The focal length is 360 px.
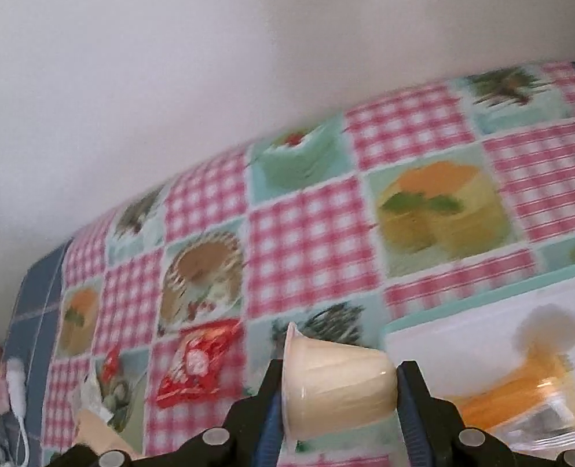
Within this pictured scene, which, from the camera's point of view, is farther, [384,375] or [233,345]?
[233,345]

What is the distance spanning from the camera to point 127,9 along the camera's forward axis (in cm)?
33.0

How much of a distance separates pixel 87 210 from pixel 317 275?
479 millimetres

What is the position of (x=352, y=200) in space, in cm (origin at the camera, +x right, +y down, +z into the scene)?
(6.1, -3.2, 33.1)

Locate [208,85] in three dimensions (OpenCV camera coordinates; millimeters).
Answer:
(-102, -184, 409)

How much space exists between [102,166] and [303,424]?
52.7cm

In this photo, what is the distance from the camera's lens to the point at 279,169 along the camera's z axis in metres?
0.389

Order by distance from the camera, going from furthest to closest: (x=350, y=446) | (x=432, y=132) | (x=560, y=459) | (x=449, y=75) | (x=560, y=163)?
(x=449, y=75)
(x=432, y=132)
(x=560, y=163)
(x=350, y=446)
(x=560, y=459)

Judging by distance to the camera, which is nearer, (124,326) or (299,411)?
(299,411)

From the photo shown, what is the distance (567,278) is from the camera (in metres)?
0.186

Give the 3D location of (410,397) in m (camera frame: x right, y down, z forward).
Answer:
(0.033, 0.045, 0.087)

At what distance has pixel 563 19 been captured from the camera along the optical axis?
0.919 ft

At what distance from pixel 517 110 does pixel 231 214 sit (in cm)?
33.0

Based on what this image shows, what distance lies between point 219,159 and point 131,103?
148 millimetres

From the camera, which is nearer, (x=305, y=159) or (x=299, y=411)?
(x=299, y=411)

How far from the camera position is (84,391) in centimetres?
33.8

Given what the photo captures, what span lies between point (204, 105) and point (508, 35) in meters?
0.384

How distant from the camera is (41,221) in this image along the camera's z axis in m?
0.592

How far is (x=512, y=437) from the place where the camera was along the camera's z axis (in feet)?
0.434

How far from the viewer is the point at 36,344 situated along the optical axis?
0.494 m

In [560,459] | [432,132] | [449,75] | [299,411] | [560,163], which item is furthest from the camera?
[449,75]

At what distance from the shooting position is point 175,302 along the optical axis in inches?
14.54

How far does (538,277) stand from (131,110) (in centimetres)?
49.1
